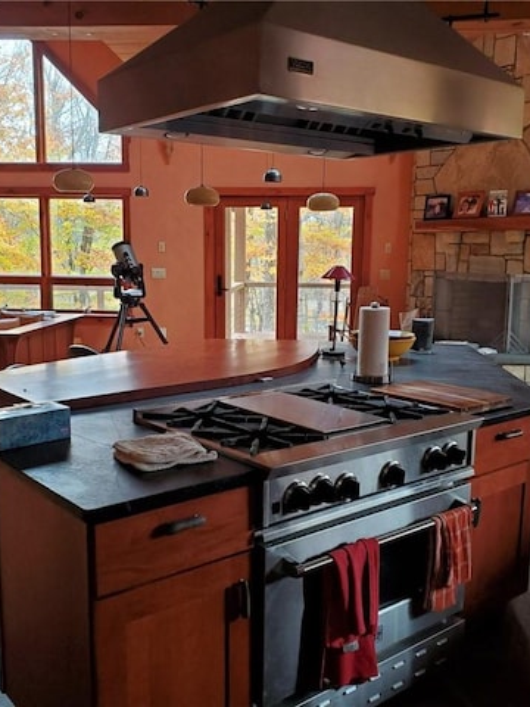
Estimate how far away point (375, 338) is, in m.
2.705
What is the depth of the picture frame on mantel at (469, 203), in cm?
668.4
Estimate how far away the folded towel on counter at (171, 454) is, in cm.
169.9
